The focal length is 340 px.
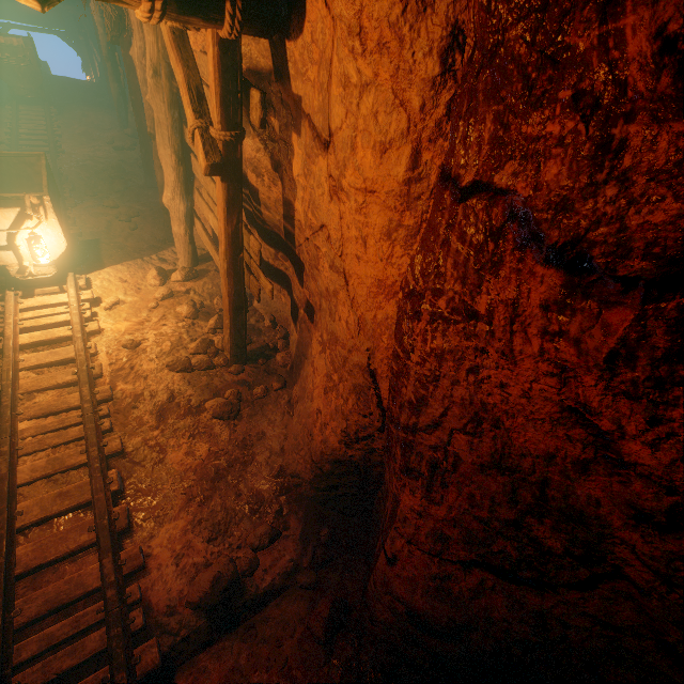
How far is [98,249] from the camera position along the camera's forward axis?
242 inches

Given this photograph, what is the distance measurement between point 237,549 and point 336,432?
1.50 metres

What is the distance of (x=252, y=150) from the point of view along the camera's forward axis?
12.4 feet

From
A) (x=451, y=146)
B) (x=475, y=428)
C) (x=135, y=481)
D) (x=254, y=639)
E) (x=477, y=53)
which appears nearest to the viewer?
(x=477, y=53)

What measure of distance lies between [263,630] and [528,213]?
364 cm

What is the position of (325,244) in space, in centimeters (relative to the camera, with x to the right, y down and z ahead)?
(-15, -88, 308)

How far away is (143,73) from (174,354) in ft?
13.9

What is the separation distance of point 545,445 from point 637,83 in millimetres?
1346

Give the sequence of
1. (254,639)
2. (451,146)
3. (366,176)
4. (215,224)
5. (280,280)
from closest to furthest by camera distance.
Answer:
1. (451,146)
2. (366,176)
3. (254,639)
4. (215,224)
5. (280,280)

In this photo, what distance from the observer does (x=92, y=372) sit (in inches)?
170

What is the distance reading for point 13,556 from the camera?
9.48 feet

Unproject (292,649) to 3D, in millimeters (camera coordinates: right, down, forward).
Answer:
(-398, 2460, 2738)

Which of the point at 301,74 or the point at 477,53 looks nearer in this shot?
the point at 477,53

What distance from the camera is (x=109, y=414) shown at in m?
4.02

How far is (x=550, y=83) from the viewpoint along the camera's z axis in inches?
43.3

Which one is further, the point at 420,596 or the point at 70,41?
the point at 70,41

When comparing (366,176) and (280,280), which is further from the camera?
(280,280)

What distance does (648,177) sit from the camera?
93 centimetres

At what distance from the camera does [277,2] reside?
7.45ft

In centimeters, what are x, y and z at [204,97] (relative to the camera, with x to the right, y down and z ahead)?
(-117, -208, 291)

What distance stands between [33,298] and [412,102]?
5898 mm

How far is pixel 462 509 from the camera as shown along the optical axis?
2.09 m

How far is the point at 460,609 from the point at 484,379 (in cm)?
160
